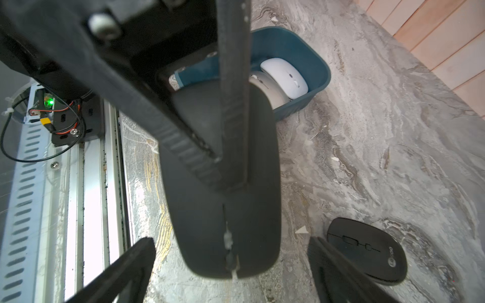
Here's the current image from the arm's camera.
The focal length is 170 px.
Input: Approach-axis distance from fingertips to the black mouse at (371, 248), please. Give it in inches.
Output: About 3.0 inches along the axis.
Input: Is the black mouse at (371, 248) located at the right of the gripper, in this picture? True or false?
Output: true
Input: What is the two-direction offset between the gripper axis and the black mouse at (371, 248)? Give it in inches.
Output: Shift 6.7 inches right and 4.3 inches down.
